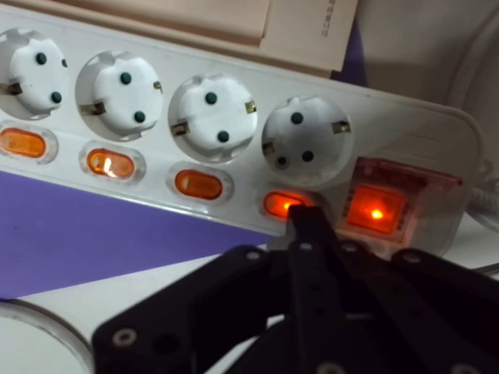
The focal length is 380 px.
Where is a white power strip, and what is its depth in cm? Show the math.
Position in the image: (202, 109)
Opposite edges: (162, 208), (198, 50)
Size in the image = √((198 - 162)² + (208 - 50)²) = 162 px
True size ≈ 7.3 cm
Distance = focal length · true size / size in the image = 380 · 7.3 / 162 = 17.1 cm
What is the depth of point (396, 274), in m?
0.106
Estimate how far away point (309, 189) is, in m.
0.171
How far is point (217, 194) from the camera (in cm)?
17.6
